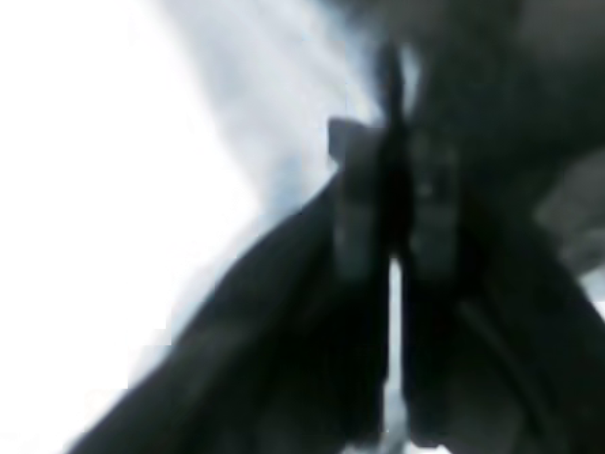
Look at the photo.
Prompt: Find the depth of the spot at <45, 197>. Measure in meters.
Response: 0.453

Prompt: which of the spot at <176, 287> and the spot at <29, 287> does the camera see from farther away
Response: spot at <29, 287>

Prompt: how far away is the spot at <84, 44> from the camera in this shot
Measure in meters.
Response: 0.433

